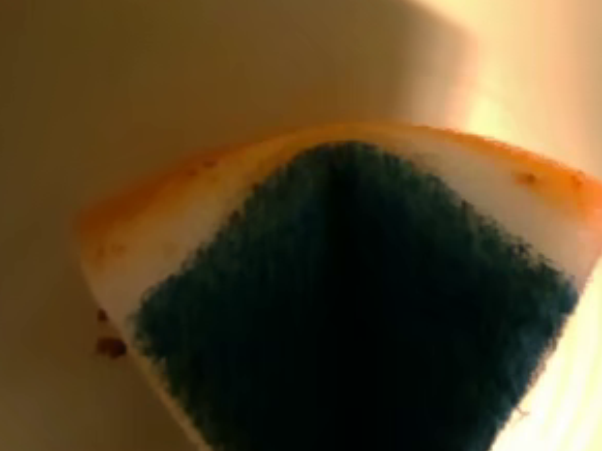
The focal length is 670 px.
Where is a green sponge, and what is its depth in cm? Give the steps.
Location: (348, 332)
Opposite edges: (215, 236), (485, 450)
Span in the image = sqrt((485 - 215)^2 + (450 - 236)^2) = 345 px
Real span ≈ 3.1 cm
Depth = focal length * real span / span in the image = 670 * 3.1 / 345 = 6.0 cm
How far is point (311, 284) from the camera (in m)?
0.061
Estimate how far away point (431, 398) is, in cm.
6.1
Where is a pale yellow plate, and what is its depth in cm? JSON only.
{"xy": [29, 1], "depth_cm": 6.9}
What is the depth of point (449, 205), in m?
0.062
